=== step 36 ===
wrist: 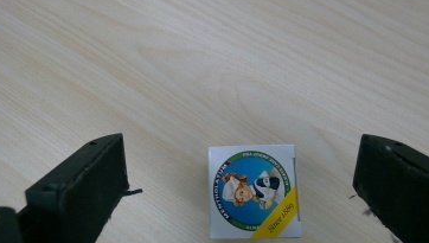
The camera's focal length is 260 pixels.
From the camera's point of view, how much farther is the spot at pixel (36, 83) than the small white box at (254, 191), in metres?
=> around 0.092 meters
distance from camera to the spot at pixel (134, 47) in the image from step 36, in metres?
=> around 0.219 meters
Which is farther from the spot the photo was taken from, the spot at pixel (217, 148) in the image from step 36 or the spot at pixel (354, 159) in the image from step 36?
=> the spot at pixel (354, 159) in the image from step 36
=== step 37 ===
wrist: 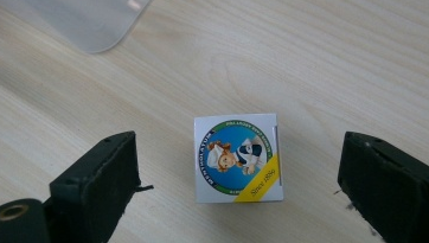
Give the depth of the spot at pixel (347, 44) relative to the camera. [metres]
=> around 0.211 meters
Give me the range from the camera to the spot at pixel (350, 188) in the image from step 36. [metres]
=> around 0.185 meters
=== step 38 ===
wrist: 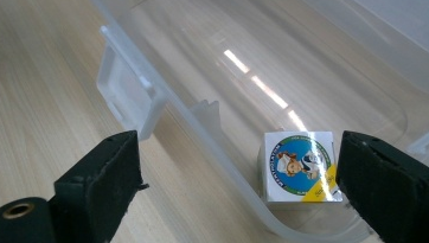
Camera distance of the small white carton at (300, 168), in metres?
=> around 0.151 meters
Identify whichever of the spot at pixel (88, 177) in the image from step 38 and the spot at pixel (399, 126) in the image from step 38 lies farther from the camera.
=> the spot at pixel (399, 126) in the image from step 38
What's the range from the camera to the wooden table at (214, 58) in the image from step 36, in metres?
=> around 0.214 meters
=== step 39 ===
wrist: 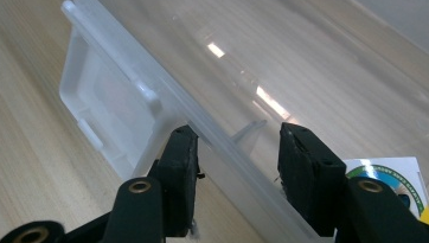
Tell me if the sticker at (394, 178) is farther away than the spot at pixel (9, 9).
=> no
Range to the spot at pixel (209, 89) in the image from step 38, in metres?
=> around 0.281 meters
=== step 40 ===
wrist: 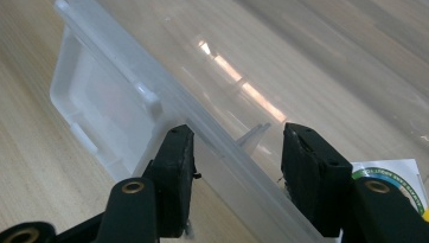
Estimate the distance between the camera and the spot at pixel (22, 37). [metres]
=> around 0.220 meters
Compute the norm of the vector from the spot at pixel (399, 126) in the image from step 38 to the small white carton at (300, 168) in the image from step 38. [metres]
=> around 0.156 meters
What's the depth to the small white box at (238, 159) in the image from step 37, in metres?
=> around 0.129 meters
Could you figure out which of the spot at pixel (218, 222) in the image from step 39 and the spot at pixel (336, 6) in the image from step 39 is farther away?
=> the spot at pixel (336, 6) in the image from step 39
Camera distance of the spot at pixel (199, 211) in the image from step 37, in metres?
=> around 0.188 meters
